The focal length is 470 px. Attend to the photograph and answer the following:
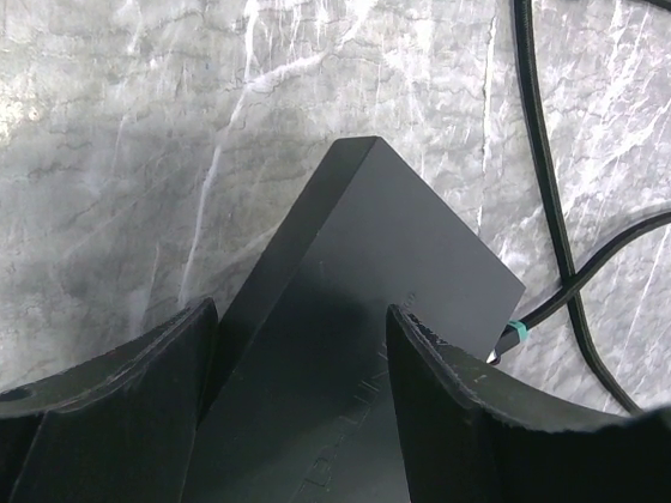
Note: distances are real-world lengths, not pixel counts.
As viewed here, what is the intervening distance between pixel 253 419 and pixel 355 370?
0.121 ft

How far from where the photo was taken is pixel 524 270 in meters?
0.236

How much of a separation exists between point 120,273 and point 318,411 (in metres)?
0.074

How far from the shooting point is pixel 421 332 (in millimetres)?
117

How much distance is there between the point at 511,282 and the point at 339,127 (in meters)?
0.093

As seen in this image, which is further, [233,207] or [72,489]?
[233,207]

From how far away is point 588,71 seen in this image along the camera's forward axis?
0.238m

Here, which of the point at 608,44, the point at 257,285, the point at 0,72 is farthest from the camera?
the point at 608,44

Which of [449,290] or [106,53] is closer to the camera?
[106,53]

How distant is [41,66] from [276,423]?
118mm

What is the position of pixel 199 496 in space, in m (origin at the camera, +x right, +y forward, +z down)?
(-0.039, 0.132, 0.071)

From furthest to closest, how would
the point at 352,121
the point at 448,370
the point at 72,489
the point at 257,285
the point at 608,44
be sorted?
1. the point at 608,44
2. the point at 352,121
3. the point at 257,285
4. the point at 448,370
5. the point at 72,489

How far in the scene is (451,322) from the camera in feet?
0.578

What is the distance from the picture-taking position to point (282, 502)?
0.147 metres

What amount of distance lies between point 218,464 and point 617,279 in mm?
258

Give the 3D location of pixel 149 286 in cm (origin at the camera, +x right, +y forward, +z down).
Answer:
(-5.7, 14.0, 1.1)

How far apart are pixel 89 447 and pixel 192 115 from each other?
0.327 ft

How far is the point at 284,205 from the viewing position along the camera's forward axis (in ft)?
0.525

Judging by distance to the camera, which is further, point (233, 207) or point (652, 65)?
point (652, 65)

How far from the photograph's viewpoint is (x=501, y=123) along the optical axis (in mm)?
211

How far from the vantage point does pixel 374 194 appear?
0.150 meters

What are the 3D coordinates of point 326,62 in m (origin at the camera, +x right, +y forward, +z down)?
(-0.003, 0.160, -0.064)

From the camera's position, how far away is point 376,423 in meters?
0.164
